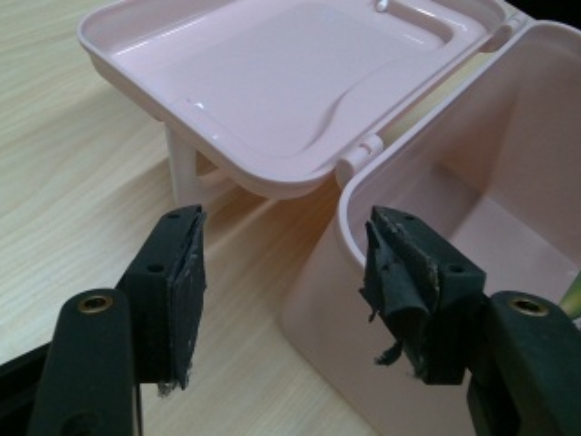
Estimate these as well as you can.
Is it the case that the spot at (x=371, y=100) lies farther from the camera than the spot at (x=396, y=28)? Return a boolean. false
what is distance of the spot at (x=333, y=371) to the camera about 21.9 cm
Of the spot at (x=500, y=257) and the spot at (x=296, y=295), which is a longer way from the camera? the spot at (x=500, y=257)
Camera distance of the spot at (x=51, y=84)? about 29.5 cm
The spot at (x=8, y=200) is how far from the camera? about 24.1 cm
